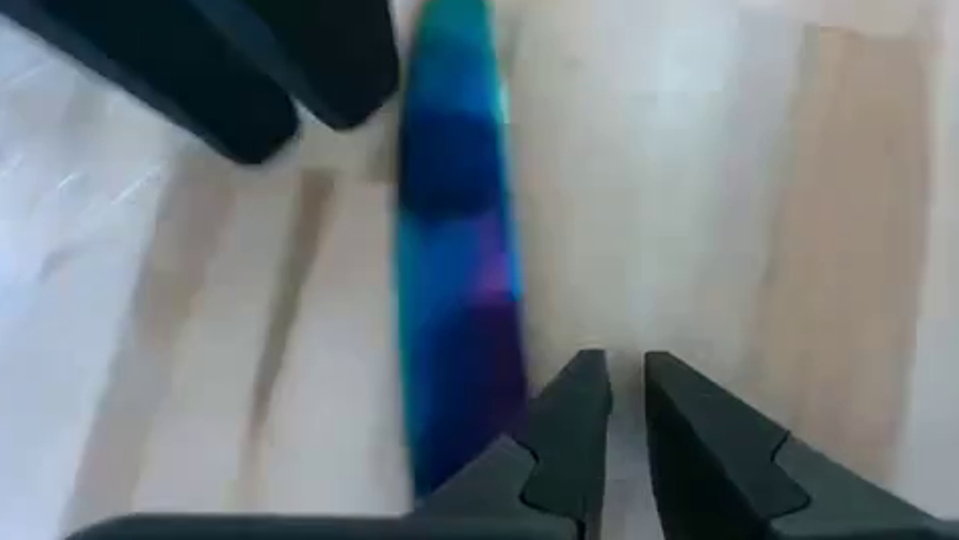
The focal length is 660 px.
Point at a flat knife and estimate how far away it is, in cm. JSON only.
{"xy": [454, 219], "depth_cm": 12.2}
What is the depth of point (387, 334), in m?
0.123
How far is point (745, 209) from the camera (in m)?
0.130
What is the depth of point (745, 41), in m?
0.136
